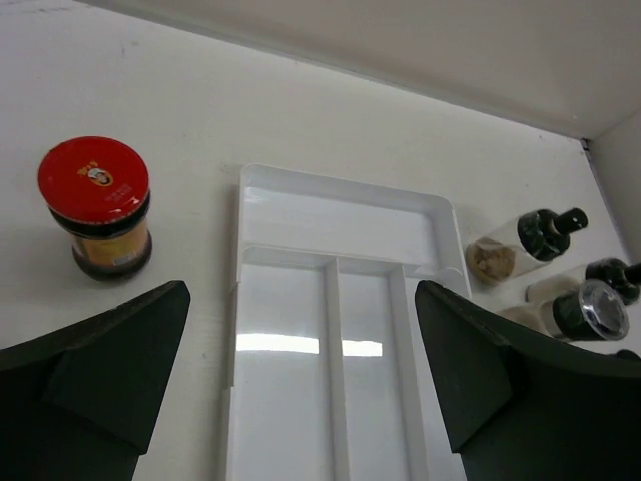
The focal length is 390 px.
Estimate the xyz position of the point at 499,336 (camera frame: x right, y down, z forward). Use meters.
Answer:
(0.043, 0.021, 0.090)

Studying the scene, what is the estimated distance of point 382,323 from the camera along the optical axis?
1.427 feet

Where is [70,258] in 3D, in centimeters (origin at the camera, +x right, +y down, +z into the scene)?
(-22.3, 1.1, 35.6)

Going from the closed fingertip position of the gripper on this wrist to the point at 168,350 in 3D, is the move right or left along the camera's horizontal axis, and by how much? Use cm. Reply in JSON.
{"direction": "left", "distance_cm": 4.4}

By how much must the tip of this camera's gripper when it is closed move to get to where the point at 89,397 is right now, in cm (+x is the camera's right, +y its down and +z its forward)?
(-4.5, 1.7, -6.3)

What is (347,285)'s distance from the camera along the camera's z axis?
0.439 metres

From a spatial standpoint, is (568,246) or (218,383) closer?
(218,383)

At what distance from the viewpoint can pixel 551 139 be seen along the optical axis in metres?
0.719

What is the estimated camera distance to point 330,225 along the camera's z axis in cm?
46.6

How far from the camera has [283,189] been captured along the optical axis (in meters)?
0.457

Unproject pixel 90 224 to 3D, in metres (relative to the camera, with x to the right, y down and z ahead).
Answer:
(-0.143, -0.014, 0.249)

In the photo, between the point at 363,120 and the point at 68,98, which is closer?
the point at 68,98

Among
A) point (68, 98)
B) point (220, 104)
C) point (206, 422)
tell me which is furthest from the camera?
point (220, 104)

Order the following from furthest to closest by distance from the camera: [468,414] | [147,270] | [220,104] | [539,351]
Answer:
1. [220,104]
2. [147,270]
3. [468,414]
4. [539,351]

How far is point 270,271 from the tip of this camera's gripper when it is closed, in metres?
0.269

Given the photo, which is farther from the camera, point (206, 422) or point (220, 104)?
point (220, 104)

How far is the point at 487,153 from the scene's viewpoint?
63.3 centimetres

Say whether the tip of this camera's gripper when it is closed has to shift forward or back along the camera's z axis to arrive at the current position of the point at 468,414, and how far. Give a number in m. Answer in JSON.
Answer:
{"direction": "back", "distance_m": 0.048}

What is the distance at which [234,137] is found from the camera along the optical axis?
472mm

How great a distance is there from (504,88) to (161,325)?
70.9 cm

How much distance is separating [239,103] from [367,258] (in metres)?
0.253

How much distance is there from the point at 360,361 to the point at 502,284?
24.9 centimetres

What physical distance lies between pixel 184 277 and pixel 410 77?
0.479 meters

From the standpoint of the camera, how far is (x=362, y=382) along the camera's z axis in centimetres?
40.0

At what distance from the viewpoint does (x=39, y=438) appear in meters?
0.071

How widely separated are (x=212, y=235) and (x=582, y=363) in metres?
0.377

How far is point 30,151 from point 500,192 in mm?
613
